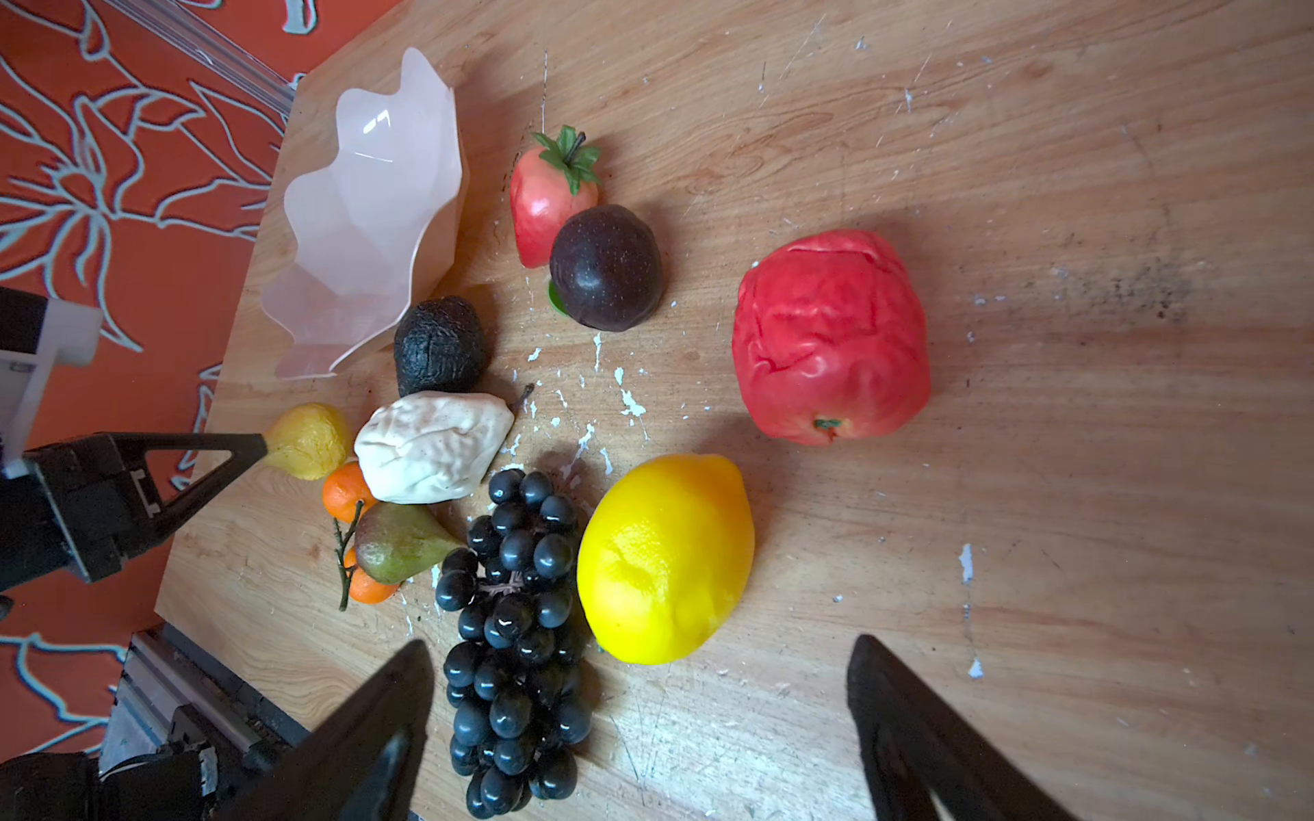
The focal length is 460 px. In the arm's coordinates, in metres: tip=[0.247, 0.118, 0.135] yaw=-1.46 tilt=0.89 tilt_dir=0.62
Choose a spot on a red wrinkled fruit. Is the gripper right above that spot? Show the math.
Red wrinkled fruit: at (832, 363)
Spot straight below the gripper: (797, 603)
Error right in the picture ~ 0.034 m
Error up in the picture ~ 0.074 m
Picture right, in the arm's axes = (cos(yaw), sin(yaw)) = (cos(-1.46), sin(-1.46)) = (0.111, -0.994)
Picture up, in the arm's axes = (-sin(yaw), cos(yaw)) = (0.994, 0.111)
Move = error right * picture right + error up * picture up = 0.034 * (0.111, -0.994) + 0.074 * (0.994, 0.111) = (0.077, -0.026) m
Goal = tip + move = (0.247, 0.118) + (0.077, -0.026) = (0.324, 0.092) m
Distance to move = sqrt(0.077**2 + (-0.026)**2) = 0.081 m
Lined up (within 0.02 m)? 0.081 >= 0.02, so no
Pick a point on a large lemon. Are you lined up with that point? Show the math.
Large lemon: at (668, 537)
Spot straight below the gripper: (797, 603)
Error right in the picture ~ -0.031 m
Error up in the picture ~ 0.025 m
Picture right, in the arm's axes = (cos(yaw), sin(yaw)) = (cos(-1.46), sin(-1.46)) = (0.111, -0.994)
Picture up, in the arm's axes = (-sin(yaw), cos(yaw)) = (0.994, 0.111)
Move = error right * picture right + error up * picture up = -0.031 * (0.111, -0.994) + 0.025 * (0.994, 0.111) = (0.021, 0.034) m
Goal = tip + move = (0.247, 0.118) + (0.021, 0.034) = (0.268, 0.152) m
Distance to move = sqrt(0.021**2 + 0.034**2) = 0.040 m
Lined up (within 0.02 m)? 0.040 >= 0.02, so no
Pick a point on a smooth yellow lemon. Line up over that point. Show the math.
Smooth yellow lemon: at (308, 440)
Spot straight below the gripper: (797, 603)
Error right in the picture ~ -0.338 m
Error up in the picture ~ 0.092 m
Picture right, in the arm's axes = (cos(yaw), sin(yaw)) = (cos(-1.46), sin(-1.46)) = (0.111, -0.994)
Picture up, in the arm's axes = (-sin(yaw), cos(yaw)) = (0.994, 0.111)
Move = error right * picture right + error up * picture up = -0.338 * (0.111, -0.994) + 0.092 * (0.994, 0.111) = (0.054, 0.346) m
Goal = tip + move = (0.247, 0.118) + (0.054, 0.346) = (0.301, 0.464) m
Distance to move = sqrt(0.054**2 + 0.346**2) = 0.350 m
Lined up before the move (within 0.02 m)? 0.350 >= 0.02, so no
